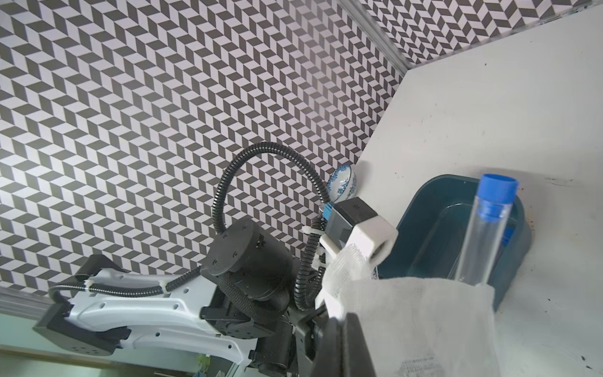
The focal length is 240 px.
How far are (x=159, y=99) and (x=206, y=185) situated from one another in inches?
8.40

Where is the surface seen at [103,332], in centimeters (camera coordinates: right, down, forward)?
(-26.6, 18.1, 35.3)

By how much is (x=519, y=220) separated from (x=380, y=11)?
622mm

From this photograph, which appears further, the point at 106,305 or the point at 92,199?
the point at 92,199

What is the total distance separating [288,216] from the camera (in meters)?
0.740

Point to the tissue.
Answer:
[412, 331]

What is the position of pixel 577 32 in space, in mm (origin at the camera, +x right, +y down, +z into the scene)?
(443, -237, 342)

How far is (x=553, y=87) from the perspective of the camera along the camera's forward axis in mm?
330

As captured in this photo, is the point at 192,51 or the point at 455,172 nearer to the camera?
the point at 455,172

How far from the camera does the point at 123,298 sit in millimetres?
329

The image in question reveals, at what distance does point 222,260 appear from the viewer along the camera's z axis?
0.705ft

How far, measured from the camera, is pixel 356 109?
73.4cm

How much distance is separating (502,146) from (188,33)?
0.673m

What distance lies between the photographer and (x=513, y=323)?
24.8 cm

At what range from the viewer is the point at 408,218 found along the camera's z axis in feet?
1.203

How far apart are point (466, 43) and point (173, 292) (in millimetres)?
737

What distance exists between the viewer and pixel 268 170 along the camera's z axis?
2.295 ft
